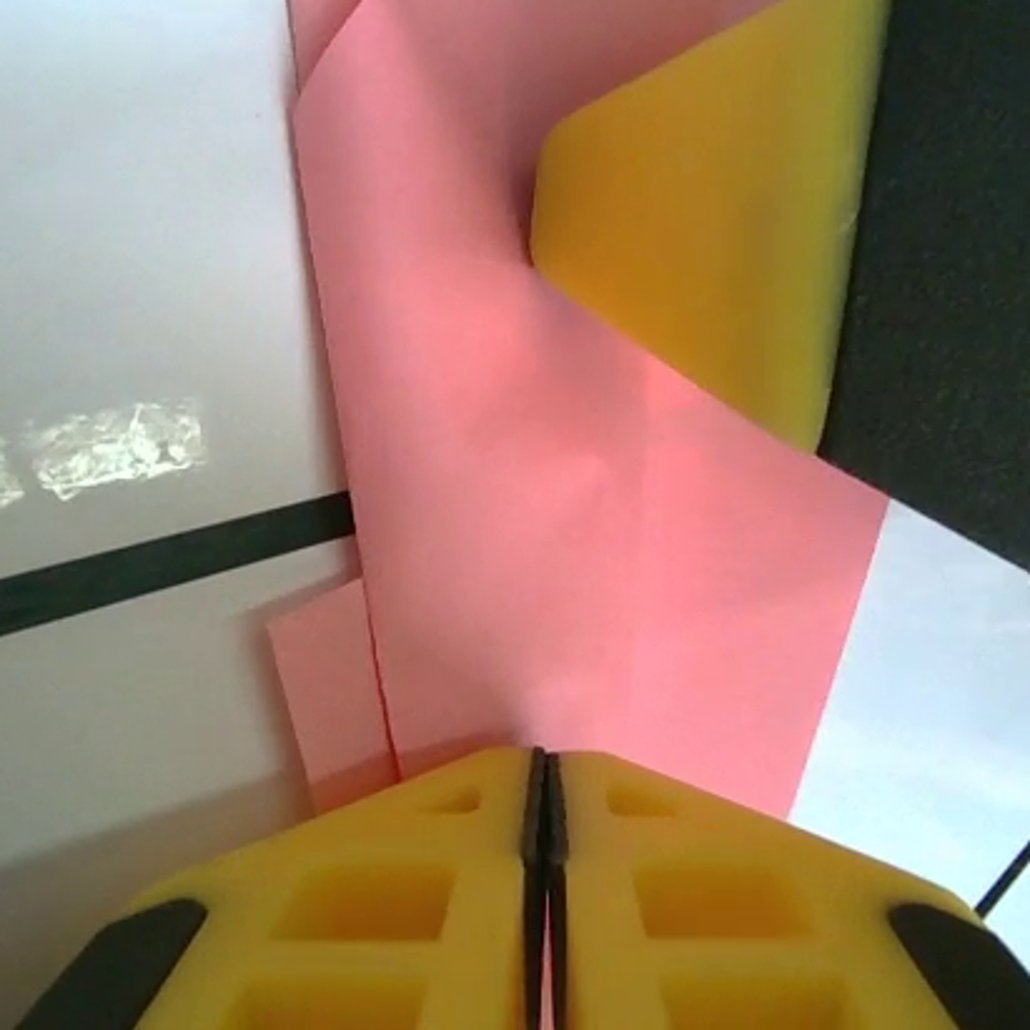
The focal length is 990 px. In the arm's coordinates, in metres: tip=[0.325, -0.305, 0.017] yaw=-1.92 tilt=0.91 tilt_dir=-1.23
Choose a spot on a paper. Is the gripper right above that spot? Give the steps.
Paper: at (605, 567)
Going straight down, the gripper lands at: (492, 779)
Gap right in the picture ~ 0.016 m
Gap up in the picture ~ 0.021 m
Picture right, in the arm's axes = (cos(yaw), sin(yaw)) = (cos(-1.92), sin(-1.92)) = (-0.342, -0.940)
Picture up, in the arm's axes = (-sin(yaw), cos(yaw)) = (0.940, -0.342)
Move = gap right * picture right + gap up * picture up = 0.016 * (-0.342, -0.940) + 0.021 * (0.940, -0.342) = (0.014, -0.022) m
New position = tip + move = (0.325, -0.305) + (0.014, -0.022) = (0.339, -0.327) m
Distance to move = sqrt(0.014**2 + (-0.022)**2) = 0.026 m
Lined up (within 0.02 m)? 0.026 >= 0.02, so no
